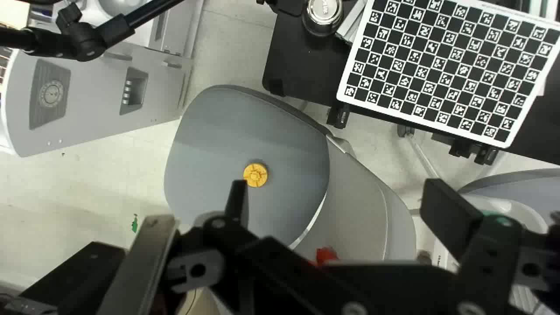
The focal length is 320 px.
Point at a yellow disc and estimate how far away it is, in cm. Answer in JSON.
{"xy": [256, 174], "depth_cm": 96.9}
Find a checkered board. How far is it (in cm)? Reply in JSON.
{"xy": [446, 70], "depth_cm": 55.7}
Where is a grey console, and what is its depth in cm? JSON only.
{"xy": [88, 100], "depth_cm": 79.7}
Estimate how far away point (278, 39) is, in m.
0.634
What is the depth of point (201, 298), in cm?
152.4
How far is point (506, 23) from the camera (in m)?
0.530
